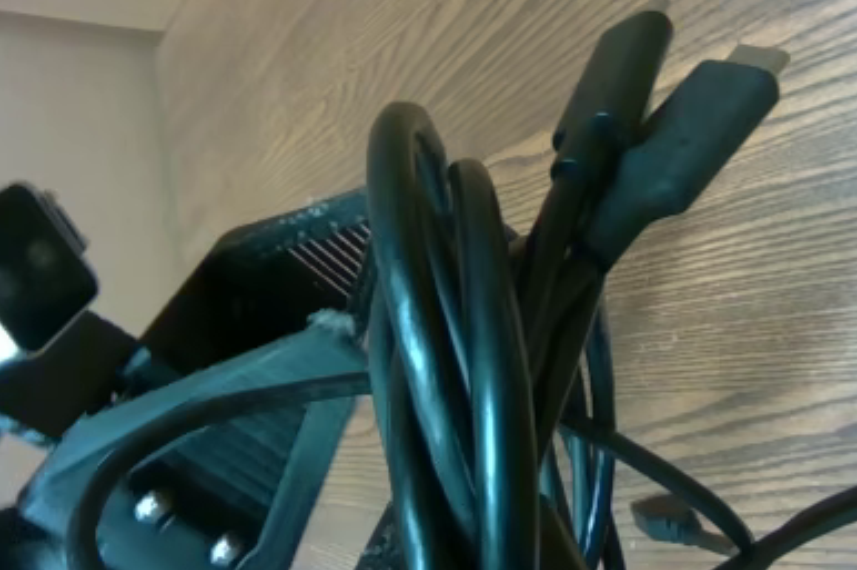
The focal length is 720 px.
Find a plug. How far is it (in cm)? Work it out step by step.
Position in the image: (711, 114)
Endpoints: (646, 121), (713, 176)
Size in pixels = √((713 - 646)² + (176 - 121)²) = 87 px
Actual size ≈ 1.3 cm
Distance = focal length × actual size / size in pixels = 720 × 1.3 / 87 = 10.8 cm
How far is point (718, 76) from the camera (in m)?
0.108
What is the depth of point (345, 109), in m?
0.616
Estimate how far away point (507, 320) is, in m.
0.075
